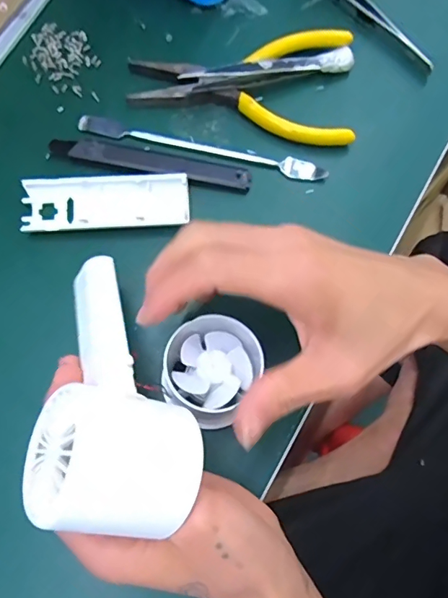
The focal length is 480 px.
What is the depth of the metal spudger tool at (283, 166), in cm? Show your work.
Edges: (79, 121), (328, 176)
Physical span parallel to the image plane ≈ 16.9 cm
Apparent span = √((328 - 79)² + (176 - 121)²) = 255 px
Depth = focal length × physical span / apparent span = 480 × 16.9 / 255 = 31.8 cm
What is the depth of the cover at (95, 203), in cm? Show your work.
Edges: (23, 204), (189, 196)
Physical span parallel to the image plane ≈ 10.6 cm
Apparent span = √((189 - 23)² + (204 - 196)²) = 166 px
Depth = focal length × physical span / apparent span = 480 × 10.6 / 166 = 30.7 cm
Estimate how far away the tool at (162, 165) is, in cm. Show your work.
Edges: (49, 143), (250, 183)
Physical span parallel to the image plane ≈ 13.4 cm
Apparent span = √((250 - 49)² + (183 - 143)²) = 205 px
Depth = focal length × physical span / apparent span = 480 × 13.4 / 205 = 31.4 cm
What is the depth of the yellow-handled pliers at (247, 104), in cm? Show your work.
Edges: (129, 66), (349, 66)
Physical span parallel to the image plane ≈ 14.8 cm
Apparent span = 349 - 129 = 220 px
Depth = focal length × physical span / apparent span = 480 × 14.8 / 220 = 32.3 cm
